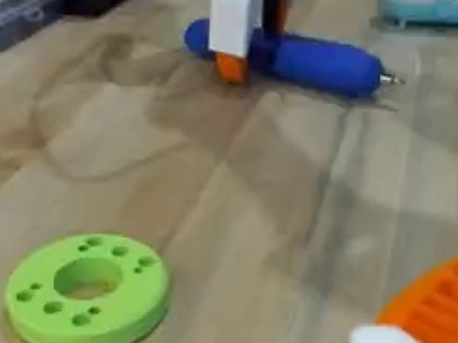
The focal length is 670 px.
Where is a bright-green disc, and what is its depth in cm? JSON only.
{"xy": [88, 286], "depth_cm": 40.3}
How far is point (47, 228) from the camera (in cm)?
44.8
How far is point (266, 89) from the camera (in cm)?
64.8
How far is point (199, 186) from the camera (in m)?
0.505
